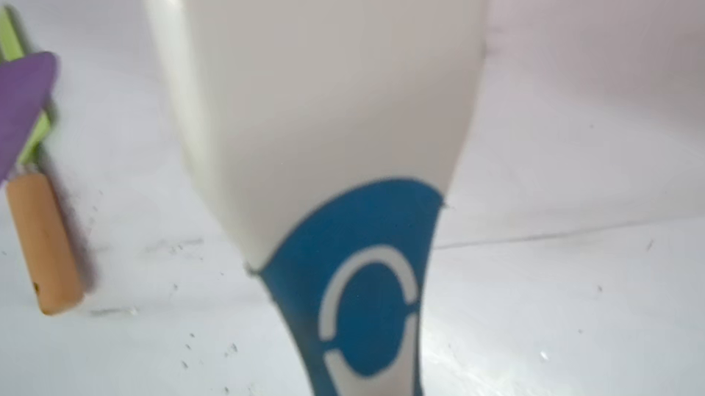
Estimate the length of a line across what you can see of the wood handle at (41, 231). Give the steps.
True size ≈ 8.0 cm
Edges: (23, 173), (66, 309)
Size in the image = sqrt((66 - 23)^2 + (309 - 173)^2) = 143 px
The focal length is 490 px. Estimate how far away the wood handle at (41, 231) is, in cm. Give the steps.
Depth = focal length * true size / size in the image = 490 * 8.0 / 143 = 27.4 cm
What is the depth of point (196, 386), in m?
0.270
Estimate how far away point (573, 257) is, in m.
0.179
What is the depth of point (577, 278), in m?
0.179
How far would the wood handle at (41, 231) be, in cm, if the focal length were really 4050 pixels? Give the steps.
Depth = focal length * true size / size in the image = 4050 * 8.0 / 143 = 226.6 cm
